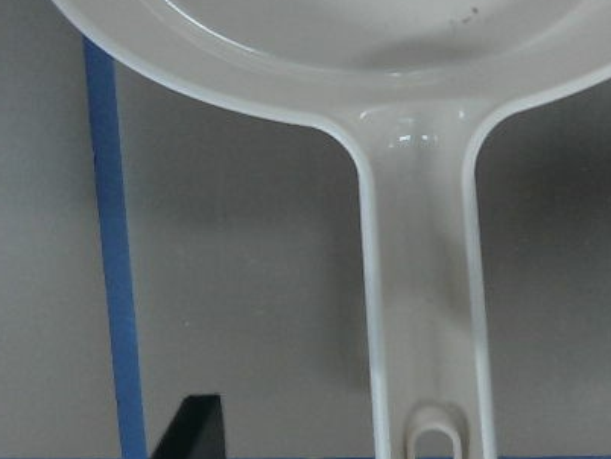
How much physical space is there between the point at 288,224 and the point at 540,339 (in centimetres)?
10.3

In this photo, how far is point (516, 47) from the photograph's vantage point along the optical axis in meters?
0.23

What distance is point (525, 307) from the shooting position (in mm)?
257

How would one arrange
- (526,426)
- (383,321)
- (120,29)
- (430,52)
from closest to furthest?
(383,321) → (120,29) → (430,52) → (526,426)

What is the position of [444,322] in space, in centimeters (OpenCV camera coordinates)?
(3.7, 2.5, 18.5)

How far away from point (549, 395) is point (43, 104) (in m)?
0.21

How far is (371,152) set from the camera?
0.601 ft

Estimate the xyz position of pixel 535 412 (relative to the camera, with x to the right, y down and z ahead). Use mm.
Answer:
(88, 70, 265)

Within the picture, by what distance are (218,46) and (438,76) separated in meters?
0.07

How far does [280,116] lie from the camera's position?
0.19 meters

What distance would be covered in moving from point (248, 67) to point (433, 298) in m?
0.10

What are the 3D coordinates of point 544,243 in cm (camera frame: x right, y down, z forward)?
(8.7, 0.5, 25.1)

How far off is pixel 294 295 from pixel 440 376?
0.288ft

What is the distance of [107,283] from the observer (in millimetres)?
270

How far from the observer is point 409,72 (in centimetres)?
24.0

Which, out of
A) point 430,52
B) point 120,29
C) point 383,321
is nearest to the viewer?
point 383,321

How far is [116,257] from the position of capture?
0.27 meters

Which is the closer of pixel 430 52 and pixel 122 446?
pixel 430 52

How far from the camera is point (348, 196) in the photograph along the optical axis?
254mm

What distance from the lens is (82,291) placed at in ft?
0.89

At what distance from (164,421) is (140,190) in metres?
0.09

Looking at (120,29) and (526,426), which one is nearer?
(120,29)
